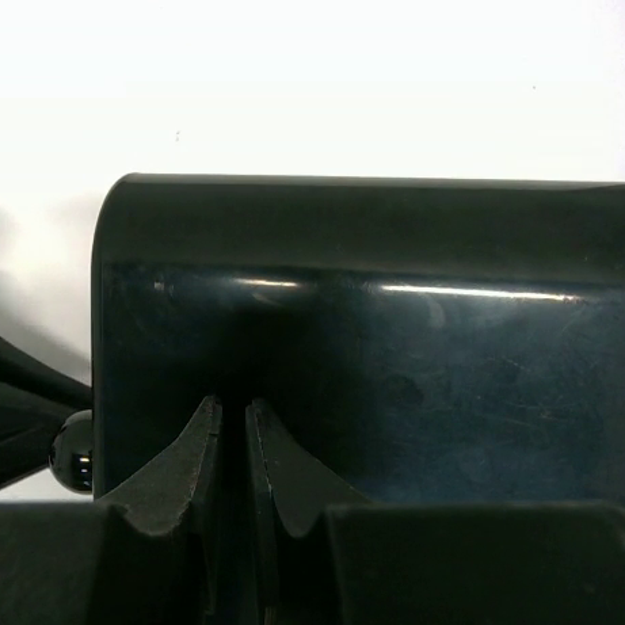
Operator: If we only count the gripper's forward direction, how far is the black box at pixel (384, 353) from the fingertips in centimetres?
Robot: 0.7 centimeters
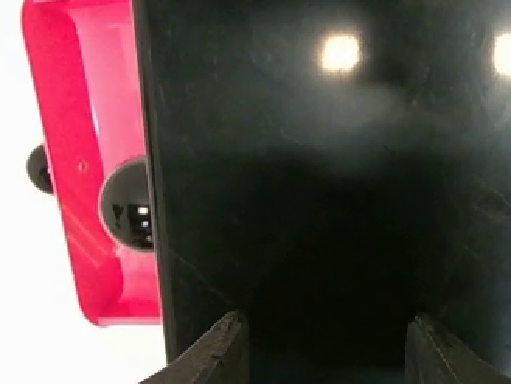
Operator: If we only count the gripper's forward direction, how far is the black box at pixel (483, 199) from the fingertips in centimetres?
Robot: 1.7 centimeters
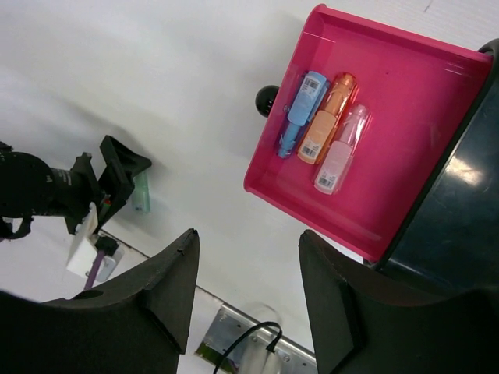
Operator: If we only count the gripper's forward direction, how far is the drawer at pixel (421, 101) from the fingertips in centimetres?
Robot: 13.5 centimeters
